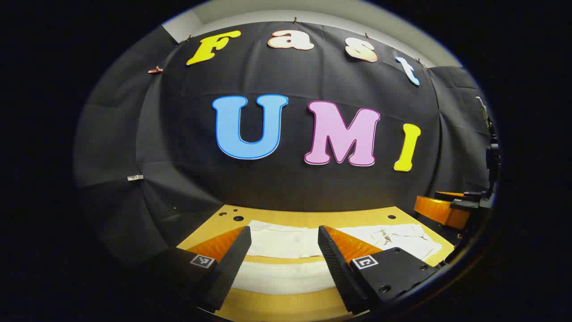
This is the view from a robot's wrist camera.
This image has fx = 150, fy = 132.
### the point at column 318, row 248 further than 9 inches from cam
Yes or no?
Yes.

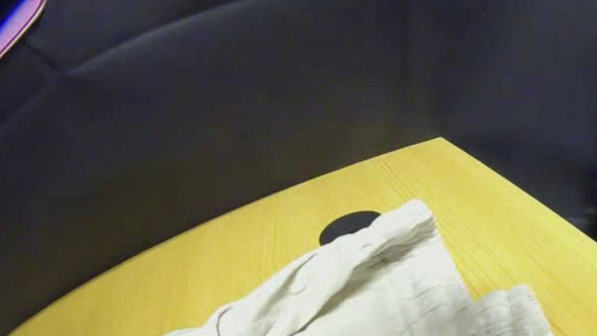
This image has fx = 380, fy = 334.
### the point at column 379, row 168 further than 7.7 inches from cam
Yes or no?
Yes.

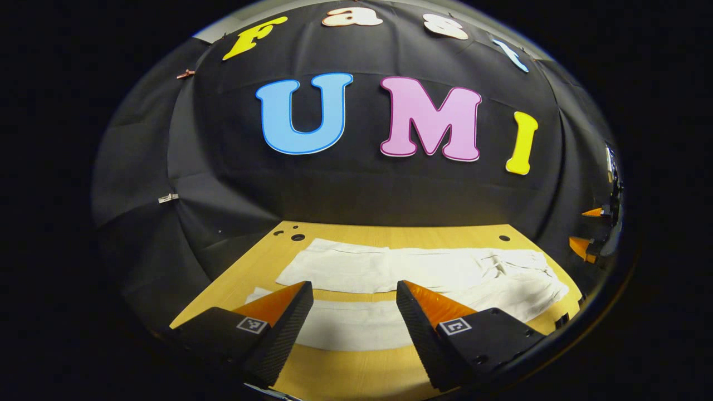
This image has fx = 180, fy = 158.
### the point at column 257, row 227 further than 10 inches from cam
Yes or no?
Yes.

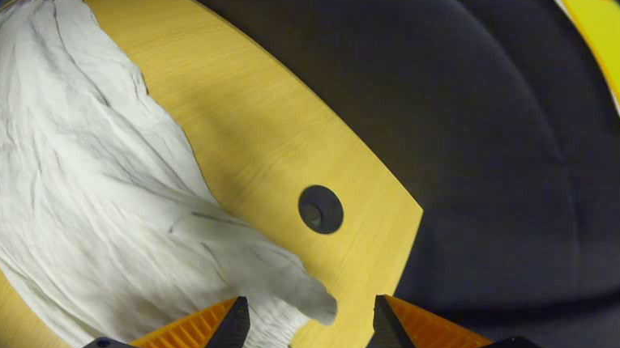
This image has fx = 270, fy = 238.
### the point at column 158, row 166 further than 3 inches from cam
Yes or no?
Yes.

